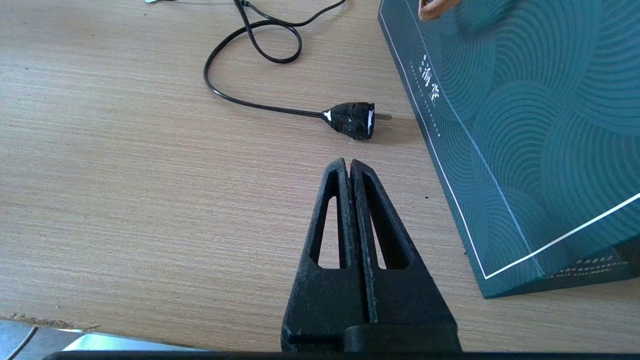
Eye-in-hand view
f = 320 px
Based on the photo, the length of the black plug is estimated at 4.1 centimeters.
The black plug measures 2.9 centimeters across.
From where the picture was taken, the teal box is about 16.9 centimeters away.
